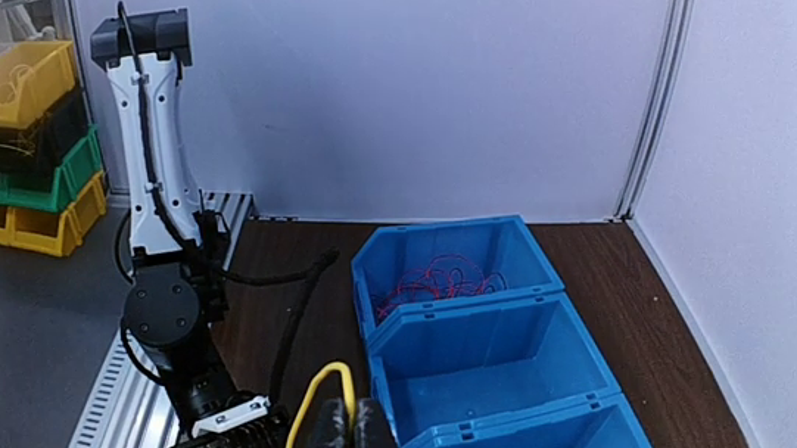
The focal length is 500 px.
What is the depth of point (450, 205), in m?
0.900
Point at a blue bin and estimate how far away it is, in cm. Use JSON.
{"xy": [498, 251], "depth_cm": 68.3}
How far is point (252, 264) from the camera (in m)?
0.749
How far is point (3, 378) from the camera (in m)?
0.515
